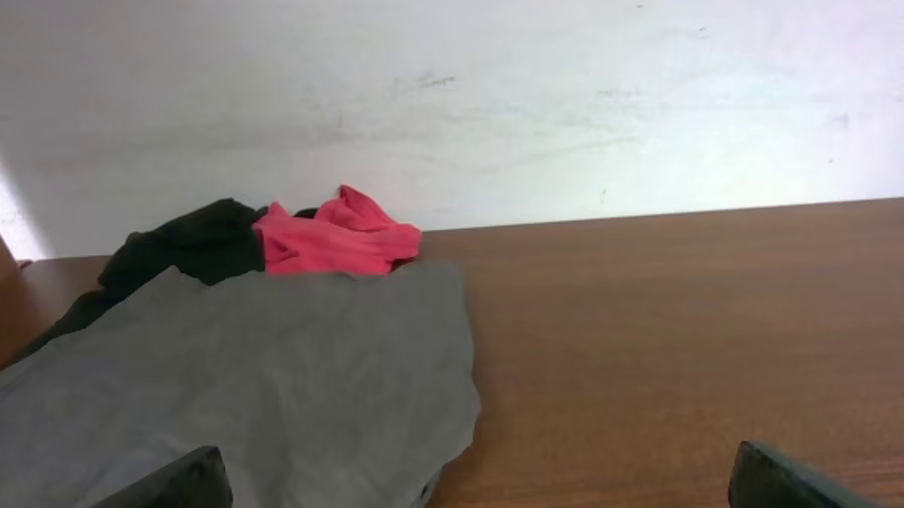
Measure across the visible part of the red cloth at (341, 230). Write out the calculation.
Real size ~ 16.9 cm
Opposite edges: (259, 230), (419, 230)
Size in pixels = 419 - 259 = 160 px
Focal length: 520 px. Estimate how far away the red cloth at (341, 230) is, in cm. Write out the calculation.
Distance = focal length * real size / size in pixels = 520 * 16.9 / 160 = 54.9 cm
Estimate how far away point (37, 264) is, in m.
0.625
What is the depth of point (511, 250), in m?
0.570
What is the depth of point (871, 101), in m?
0.566
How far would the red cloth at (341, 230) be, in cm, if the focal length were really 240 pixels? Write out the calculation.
Distance = focal length * real size / size in pixels = 240 * 16.9 / 160 = 25.3 cm
